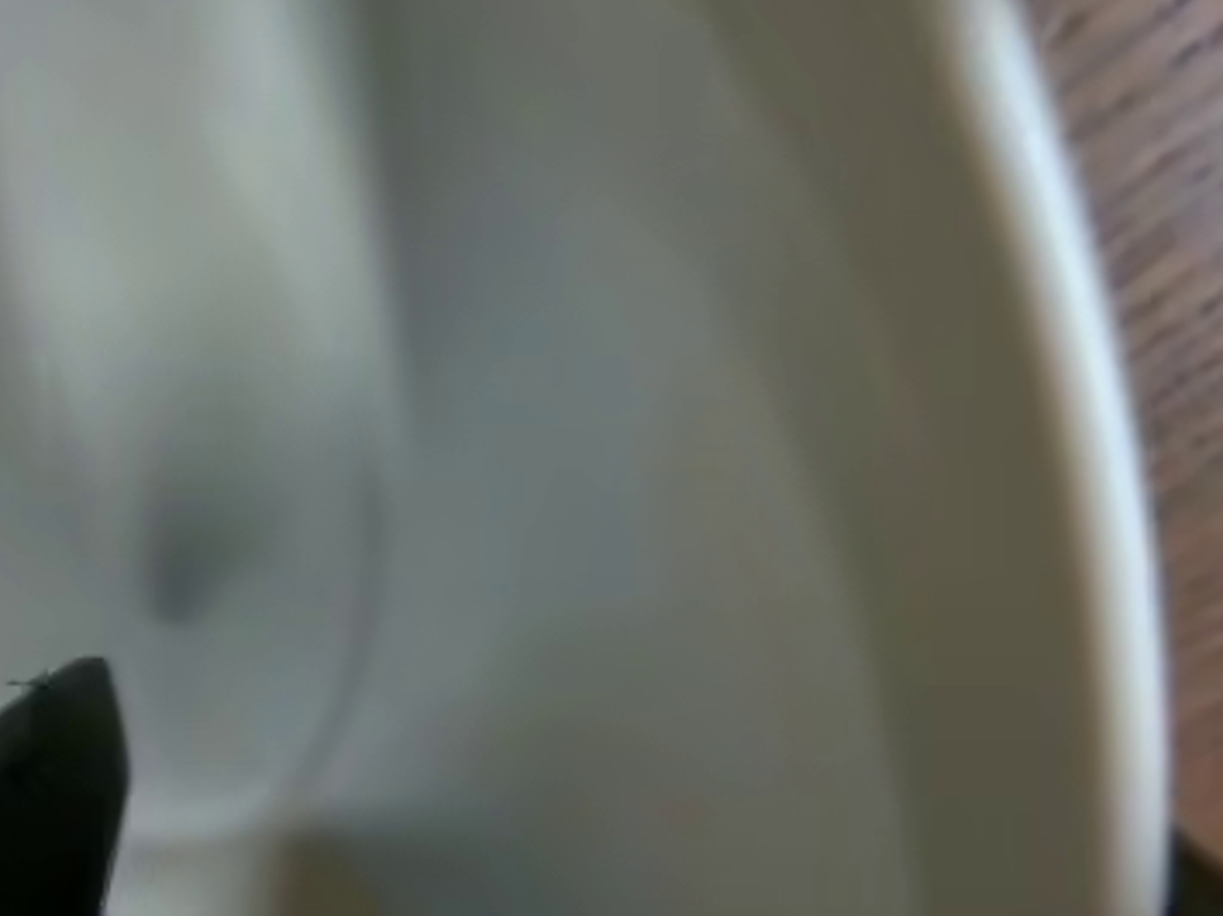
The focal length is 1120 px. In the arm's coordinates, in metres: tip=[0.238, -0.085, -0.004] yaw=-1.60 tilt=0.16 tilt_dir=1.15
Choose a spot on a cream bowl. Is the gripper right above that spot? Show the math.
Cream bowl: at (590, 211)
Where the gripper would land: (491, 656)
Error right in the picture ≈ 0.008 m
Error up in the picture ≈ 0.042 m
Picture right, in the arm's axes = (cos(yaw), sin(yaw)) = (cos(-1.60), sin(-1.60)) = (-0.029, -1.000)
Picture up, in the arm's axes = (-sin(yaw), cos(yaw)) = (1.000, -0.029)
Move = error right · picture right + error up · picture up = 0.008 · (-0.029, -1.000) + 0.042 · (1.000, -0.029) = (0.042, -0.009) m
Goal = tip + move = (0.238, -0.085) + (0.042, -0.009) = (0.280, -0.094) m
Distance to move = √(0.042² + (-0.009)²) = 0.043 m
Lined up (within 0.02 m)? 0.043 ≥ 0.02, so no
